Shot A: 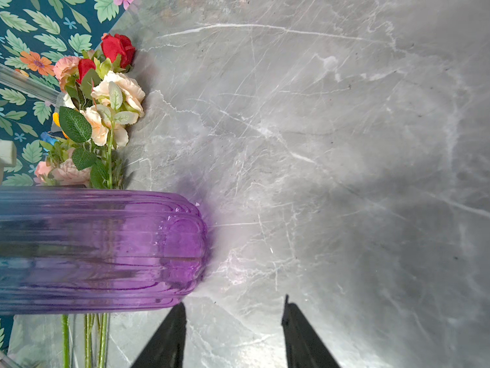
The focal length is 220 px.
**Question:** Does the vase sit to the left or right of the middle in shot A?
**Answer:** Left

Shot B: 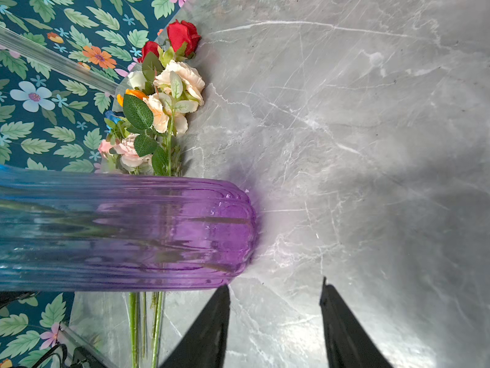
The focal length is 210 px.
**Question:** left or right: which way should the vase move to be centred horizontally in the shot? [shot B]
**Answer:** Right

